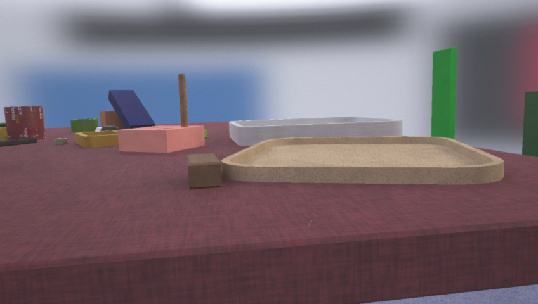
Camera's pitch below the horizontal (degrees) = 7
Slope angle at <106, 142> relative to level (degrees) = 90
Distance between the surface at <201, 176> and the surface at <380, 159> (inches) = 6.3
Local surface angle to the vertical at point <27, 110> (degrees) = 0
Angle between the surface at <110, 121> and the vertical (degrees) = 0
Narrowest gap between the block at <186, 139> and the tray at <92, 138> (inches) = 2.1
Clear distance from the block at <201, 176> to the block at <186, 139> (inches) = 6.5
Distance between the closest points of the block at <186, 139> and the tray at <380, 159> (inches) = 4.0
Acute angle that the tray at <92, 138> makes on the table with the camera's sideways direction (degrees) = 58
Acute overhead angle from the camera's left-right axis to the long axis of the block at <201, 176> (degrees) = 78
